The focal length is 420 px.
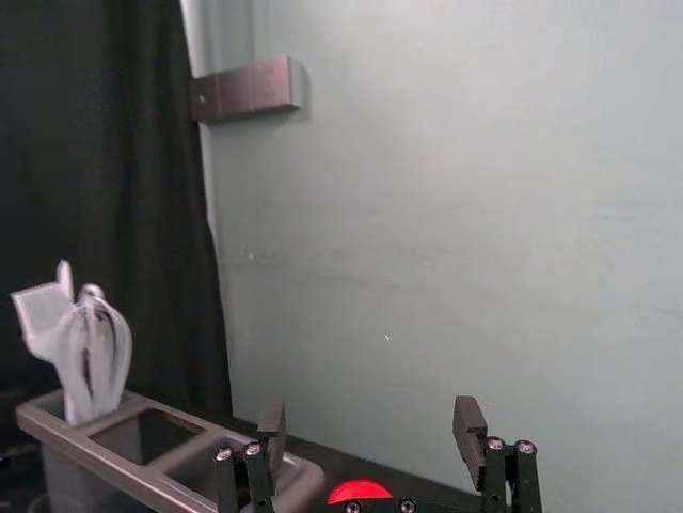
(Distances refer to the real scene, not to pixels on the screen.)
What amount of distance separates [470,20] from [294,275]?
0.547 meters

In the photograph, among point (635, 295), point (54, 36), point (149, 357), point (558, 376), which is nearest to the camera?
point (635, 295)

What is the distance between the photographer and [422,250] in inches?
28.72

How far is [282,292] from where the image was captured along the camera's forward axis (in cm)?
89.5

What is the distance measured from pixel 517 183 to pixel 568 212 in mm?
84

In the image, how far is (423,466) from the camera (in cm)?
79.0

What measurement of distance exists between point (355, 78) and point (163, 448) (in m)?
0.660

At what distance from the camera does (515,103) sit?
2.038 ft

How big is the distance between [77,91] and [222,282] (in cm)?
47.2

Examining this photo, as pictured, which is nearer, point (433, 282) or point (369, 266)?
point (433, 282)

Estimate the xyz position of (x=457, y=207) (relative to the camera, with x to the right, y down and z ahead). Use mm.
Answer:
(191, -81, 688)

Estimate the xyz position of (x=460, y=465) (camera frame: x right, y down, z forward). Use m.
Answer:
(0.216, 0.375, 0.754)

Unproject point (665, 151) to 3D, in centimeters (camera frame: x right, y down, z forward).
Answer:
(42.6, -13.9, 54.6)

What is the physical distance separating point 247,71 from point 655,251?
2.424ft

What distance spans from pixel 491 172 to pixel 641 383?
375mm

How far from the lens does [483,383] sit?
0.711 metres

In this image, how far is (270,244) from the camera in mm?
890

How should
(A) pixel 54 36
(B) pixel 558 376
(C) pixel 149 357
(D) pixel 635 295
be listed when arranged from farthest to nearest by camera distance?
(C) pixel 149 357, (A) pixel 54 36, (B) pixel 558 376, (D) pixel 635 295

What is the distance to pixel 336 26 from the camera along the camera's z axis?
738 millimetres

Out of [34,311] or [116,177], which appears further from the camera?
[116,177]

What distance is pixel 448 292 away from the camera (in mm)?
718

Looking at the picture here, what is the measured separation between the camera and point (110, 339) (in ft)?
0.965
